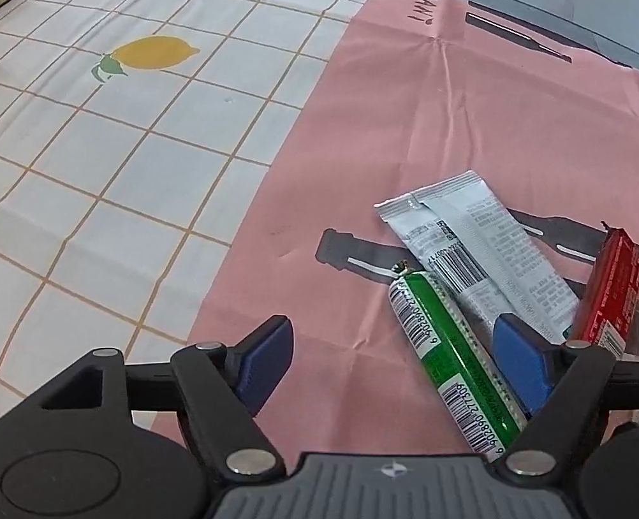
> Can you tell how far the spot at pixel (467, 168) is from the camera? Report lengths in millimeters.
248 millimeters
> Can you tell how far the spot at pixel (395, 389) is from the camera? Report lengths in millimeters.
178 millimeters
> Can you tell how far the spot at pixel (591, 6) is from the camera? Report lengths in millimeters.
1239 millimeters
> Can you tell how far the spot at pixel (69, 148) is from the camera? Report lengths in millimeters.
223 millimeters
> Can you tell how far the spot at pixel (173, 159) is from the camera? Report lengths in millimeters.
227 millimeters
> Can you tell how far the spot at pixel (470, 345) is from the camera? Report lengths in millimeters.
167 millimeters
